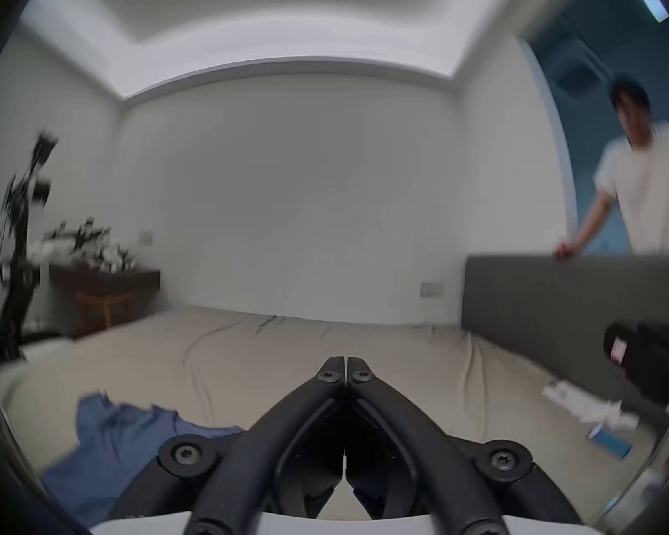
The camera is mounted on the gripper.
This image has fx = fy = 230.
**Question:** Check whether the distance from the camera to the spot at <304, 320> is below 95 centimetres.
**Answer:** no

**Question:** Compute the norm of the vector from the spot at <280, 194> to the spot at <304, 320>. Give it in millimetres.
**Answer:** 848 millimetres

